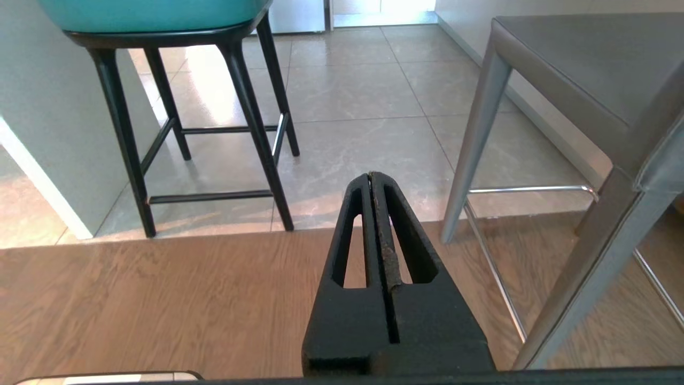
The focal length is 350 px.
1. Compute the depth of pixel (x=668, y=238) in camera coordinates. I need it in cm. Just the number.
96.9
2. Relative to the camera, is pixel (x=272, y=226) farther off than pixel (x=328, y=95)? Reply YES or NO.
NO.
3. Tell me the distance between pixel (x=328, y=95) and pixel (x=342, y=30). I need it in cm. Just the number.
92.2
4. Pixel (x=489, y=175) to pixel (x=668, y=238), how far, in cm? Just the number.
50.5
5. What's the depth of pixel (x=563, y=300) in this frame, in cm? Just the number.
45.1
